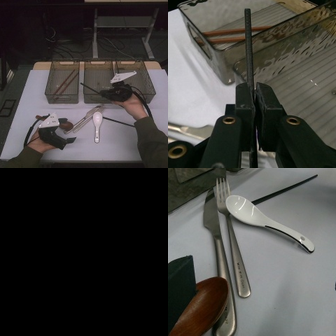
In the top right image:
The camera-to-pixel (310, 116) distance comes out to 22.4 cm.
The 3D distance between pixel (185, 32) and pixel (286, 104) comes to 27.1 cm.
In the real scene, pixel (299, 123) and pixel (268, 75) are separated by 18.4 cm, point to point.
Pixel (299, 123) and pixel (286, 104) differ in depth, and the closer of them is pixel (299, 123).
